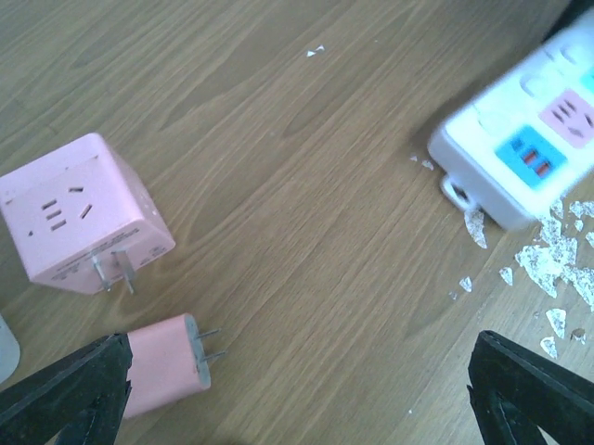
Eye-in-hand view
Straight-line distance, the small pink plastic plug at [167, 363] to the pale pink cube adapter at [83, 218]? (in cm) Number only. 8.4
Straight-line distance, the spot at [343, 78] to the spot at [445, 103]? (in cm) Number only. 7.7
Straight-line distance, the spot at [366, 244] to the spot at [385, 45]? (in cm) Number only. 16.2
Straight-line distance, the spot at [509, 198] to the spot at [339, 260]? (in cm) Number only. 10.6
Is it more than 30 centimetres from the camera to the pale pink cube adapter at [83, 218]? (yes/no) no
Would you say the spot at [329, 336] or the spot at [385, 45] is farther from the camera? spot at [385, 45]
